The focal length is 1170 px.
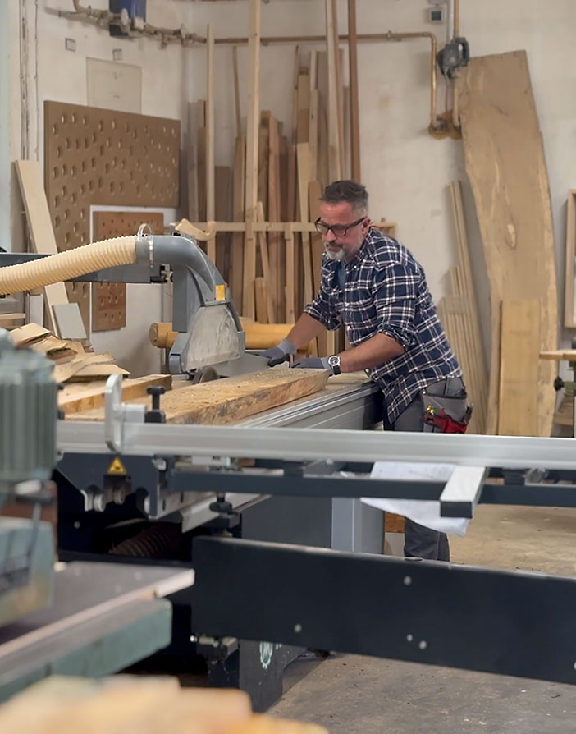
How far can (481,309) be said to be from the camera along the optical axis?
6996 mm

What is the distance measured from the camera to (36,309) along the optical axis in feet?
18.1

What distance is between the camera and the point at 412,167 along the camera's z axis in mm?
7035

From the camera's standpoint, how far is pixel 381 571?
2.56 meters

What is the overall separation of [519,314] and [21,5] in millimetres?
3175

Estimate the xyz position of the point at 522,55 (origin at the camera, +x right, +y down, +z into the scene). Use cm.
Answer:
(136, -181, 677)

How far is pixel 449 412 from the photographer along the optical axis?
409 centimetres

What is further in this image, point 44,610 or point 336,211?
point 336,211

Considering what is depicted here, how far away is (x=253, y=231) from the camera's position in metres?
6.73

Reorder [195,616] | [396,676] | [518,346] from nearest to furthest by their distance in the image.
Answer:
[195,616] < [396,676] < [518,346]

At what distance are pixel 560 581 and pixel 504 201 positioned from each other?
14.9 feet

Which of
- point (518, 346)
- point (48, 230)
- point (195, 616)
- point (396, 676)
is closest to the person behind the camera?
point (195, 616)

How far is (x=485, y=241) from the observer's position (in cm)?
674

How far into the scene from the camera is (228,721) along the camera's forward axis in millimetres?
1099

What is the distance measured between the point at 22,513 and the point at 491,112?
232 inches

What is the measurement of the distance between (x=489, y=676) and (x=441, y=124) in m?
3.95

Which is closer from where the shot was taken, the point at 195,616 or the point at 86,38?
the point at 195,616

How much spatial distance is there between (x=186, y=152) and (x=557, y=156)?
2210 mm

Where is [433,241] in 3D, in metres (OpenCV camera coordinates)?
(0.88, -0.75, 7.04)

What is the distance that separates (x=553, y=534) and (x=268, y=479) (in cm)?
362

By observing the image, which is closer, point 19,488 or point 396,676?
point 19,488

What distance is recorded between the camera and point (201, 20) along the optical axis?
23.5ft

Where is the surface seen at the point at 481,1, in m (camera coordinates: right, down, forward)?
(1.14, -2.15, 6.88)
